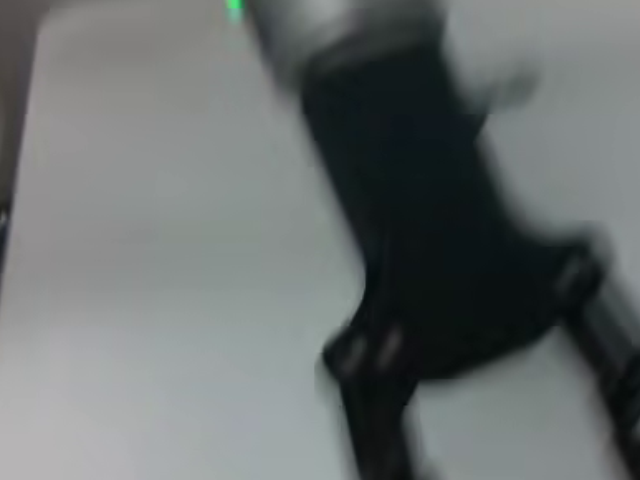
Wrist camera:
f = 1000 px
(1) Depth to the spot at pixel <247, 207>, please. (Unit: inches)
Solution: 20.0
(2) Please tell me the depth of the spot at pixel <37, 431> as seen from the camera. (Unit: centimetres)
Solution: 44.0
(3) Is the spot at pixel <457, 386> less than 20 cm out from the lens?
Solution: No.
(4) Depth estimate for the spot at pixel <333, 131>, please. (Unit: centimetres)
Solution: 25.3
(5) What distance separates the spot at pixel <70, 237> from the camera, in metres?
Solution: 0.514
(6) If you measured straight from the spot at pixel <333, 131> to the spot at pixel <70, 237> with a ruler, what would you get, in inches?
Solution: 11.5
